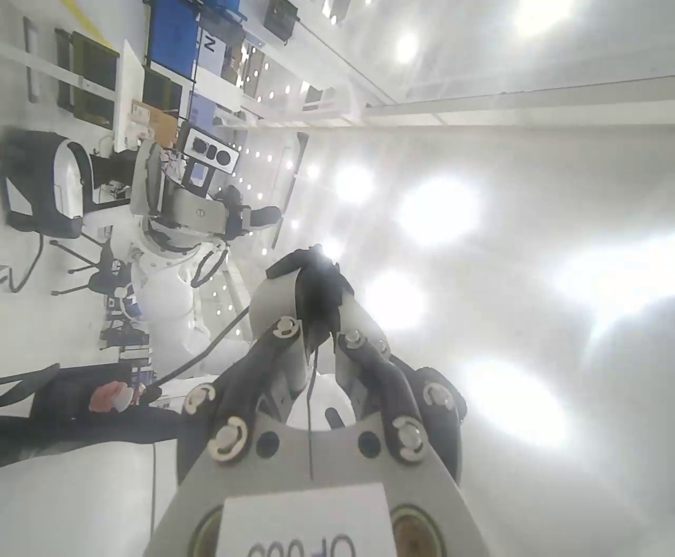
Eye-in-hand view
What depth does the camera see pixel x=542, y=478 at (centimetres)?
It's 236 cm away.
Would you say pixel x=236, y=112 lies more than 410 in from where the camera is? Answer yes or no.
No.
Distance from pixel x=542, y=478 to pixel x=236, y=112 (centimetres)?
About 854 cm.
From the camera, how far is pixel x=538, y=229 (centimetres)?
256 cm, roughly.
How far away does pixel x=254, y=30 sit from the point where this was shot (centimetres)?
Roughly 444 cm.
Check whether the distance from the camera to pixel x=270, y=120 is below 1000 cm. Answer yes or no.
Yes.
